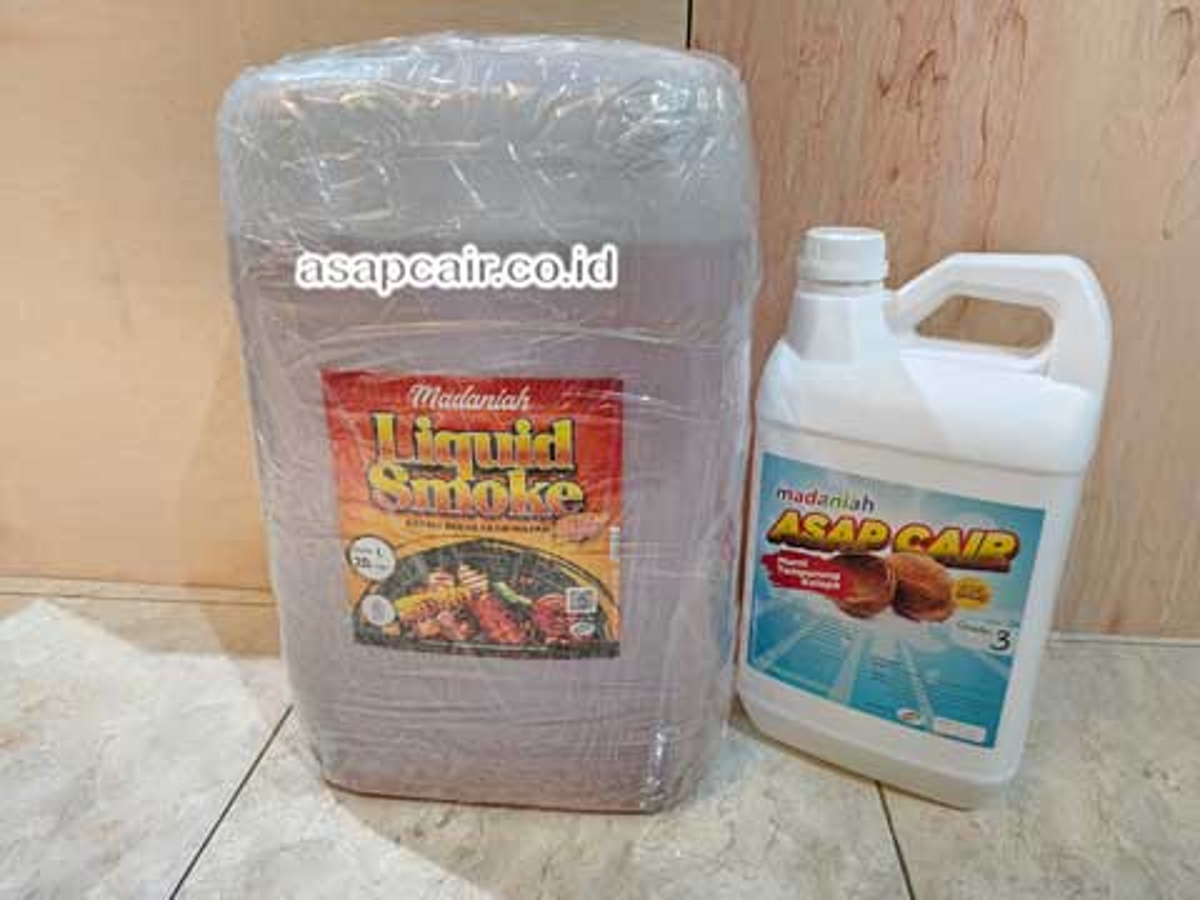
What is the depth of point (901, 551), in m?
0.43
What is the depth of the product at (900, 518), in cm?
49.7
